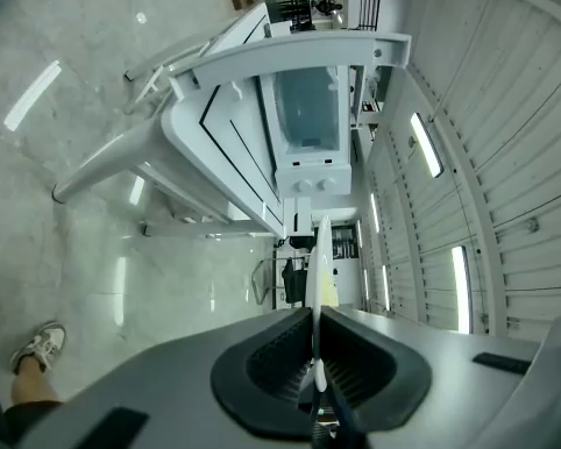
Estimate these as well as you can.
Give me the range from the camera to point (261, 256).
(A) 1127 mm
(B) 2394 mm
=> B
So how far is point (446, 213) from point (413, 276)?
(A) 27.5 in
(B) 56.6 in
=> B
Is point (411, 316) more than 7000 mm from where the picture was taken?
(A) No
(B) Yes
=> A
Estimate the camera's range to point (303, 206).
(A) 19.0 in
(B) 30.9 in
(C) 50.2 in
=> C
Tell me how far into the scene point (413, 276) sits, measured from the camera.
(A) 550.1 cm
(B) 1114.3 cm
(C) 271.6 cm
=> C
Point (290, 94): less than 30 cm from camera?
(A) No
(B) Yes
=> A
